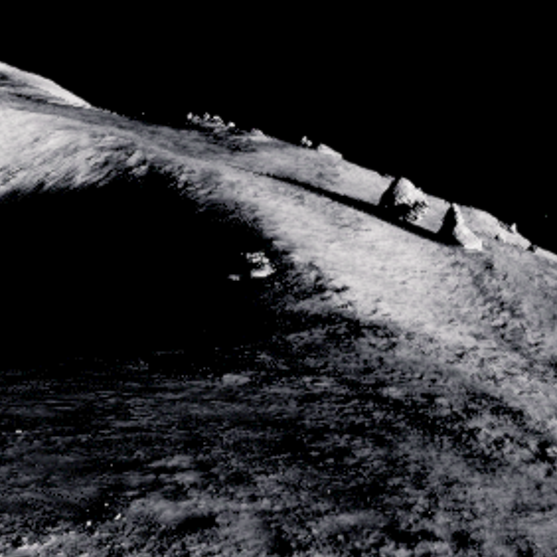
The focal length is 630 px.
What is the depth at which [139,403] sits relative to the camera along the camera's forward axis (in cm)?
1449

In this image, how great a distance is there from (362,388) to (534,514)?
1090cm

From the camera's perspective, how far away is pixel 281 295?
44.3m

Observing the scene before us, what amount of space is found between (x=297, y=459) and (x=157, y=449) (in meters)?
2.65

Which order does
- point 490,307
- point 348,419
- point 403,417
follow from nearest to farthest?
point 348,419 < point 403,417 < point 490,307

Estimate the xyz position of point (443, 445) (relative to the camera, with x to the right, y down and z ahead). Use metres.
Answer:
(4.39, 4.29, 16.54)

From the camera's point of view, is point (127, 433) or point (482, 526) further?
point (127, 433)

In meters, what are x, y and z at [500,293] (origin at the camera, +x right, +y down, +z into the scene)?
(27.66, 1.96, 75.16)

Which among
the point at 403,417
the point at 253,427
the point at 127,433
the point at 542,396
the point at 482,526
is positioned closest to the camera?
the point at 482,526

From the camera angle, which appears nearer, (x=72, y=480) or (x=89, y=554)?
(x=89, y=554)

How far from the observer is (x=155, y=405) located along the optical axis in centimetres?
1459

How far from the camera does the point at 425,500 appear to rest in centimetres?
1132

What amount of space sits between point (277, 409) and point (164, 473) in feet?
22.7

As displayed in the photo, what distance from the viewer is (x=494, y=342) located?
53.4 metres

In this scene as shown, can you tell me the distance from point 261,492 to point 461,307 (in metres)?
59.5

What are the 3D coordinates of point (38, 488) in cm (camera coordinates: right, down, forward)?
(-264, 237, 847)

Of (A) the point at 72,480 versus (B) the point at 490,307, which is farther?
(B) the point at 490,307

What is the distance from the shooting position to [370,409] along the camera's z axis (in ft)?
63.6

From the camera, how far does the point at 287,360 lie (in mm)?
26017

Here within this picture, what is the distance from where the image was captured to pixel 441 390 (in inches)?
1029

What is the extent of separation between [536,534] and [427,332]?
33976 millimetres

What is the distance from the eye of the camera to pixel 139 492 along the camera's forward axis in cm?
896

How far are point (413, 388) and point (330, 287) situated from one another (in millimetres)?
24432
